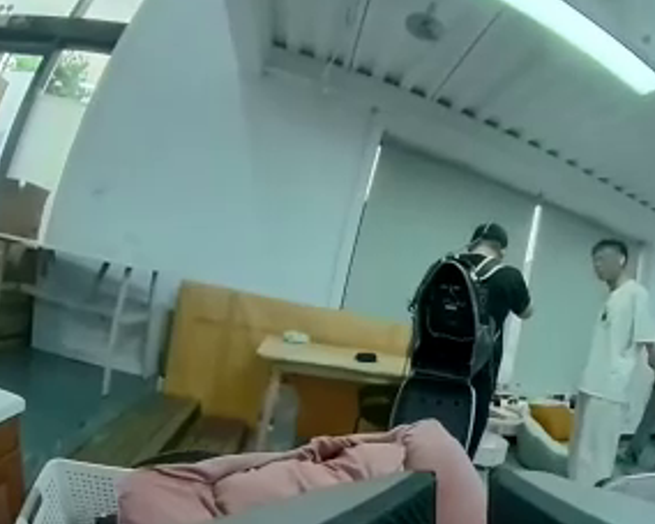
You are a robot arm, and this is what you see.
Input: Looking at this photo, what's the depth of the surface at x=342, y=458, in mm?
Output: 570 millimeters
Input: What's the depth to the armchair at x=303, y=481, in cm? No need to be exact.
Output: 49 centimeters
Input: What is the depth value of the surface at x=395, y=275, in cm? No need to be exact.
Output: 310 centimeters
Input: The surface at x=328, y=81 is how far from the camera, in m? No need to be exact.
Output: 2.95 meters
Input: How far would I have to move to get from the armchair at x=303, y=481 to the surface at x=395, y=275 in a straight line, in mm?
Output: 2695 millimeters
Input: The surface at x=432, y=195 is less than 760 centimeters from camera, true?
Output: yes
